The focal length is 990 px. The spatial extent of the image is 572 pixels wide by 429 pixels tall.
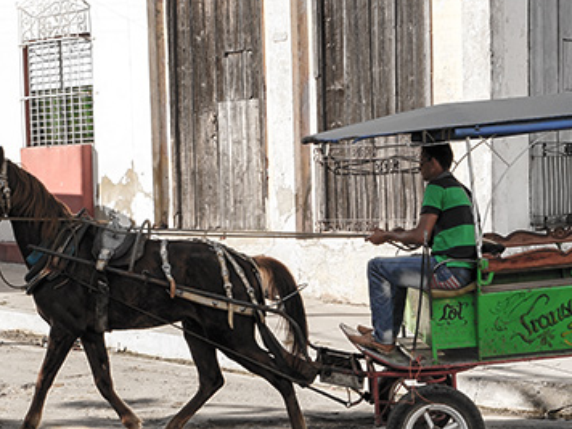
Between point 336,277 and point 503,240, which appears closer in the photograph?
point 503,240

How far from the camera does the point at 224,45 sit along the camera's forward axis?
11437 mm

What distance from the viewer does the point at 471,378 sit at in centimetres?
731

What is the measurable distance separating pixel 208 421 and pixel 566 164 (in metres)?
5.77

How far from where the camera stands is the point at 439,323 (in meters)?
5.17

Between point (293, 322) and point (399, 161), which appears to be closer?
point (293, 322)

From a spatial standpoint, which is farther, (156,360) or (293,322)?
(156,360)

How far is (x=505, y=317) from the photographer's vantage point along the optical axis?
204 inches

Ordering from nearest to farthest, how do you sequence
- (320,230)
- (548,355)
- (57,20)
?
(548,355), (320,230), (57,20)

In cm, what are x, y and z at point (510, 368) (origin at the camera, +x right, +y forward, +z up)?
(171, 755, -117)

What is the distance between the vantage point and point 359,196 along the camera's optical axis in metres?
10.5

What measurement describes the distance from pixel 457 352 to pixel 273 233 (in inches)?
226

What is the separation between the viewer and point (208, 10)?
11510mm

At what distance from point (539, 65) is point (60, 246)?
6.23 m

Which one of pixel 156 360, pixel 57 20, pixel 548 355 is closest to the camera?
pixel 548 355

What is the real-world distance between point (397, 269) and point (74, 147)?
7.95 meters

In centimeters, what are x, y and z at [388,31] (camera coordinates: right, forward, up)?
(105, 1020, 189)

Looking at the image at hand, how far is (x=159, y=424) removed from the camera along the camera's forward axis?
653cm

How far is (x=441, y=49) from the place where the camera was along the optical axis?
32.2ft

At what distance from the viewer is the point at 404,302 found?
5560mm

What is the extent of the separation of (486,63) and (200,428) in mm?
4744

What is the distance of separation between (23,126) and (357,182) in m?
5.21

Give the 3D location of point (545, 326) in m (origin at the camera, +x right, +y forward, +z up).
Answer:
(1.37, 5.22, -0.59)
